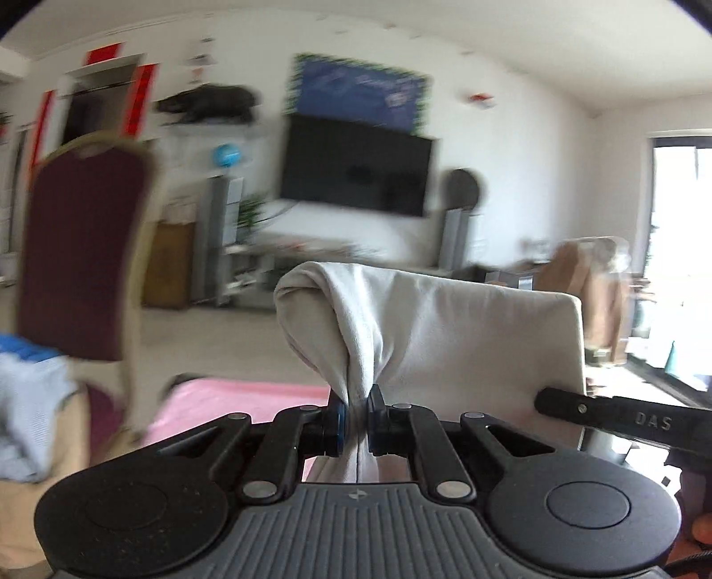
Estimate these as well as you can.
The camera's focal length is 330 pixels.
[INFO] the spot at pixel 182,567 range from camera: 0.04 metres.
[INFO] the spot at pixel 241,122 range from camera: 2.00 metres.
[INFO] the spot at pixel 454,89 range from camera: 2.20 metres.
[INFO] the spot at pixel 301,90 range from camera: 2.04 metres.
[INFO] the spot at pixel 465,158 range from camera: 2.39 metres.
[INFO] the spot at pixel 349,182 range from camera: 2.30 metres.
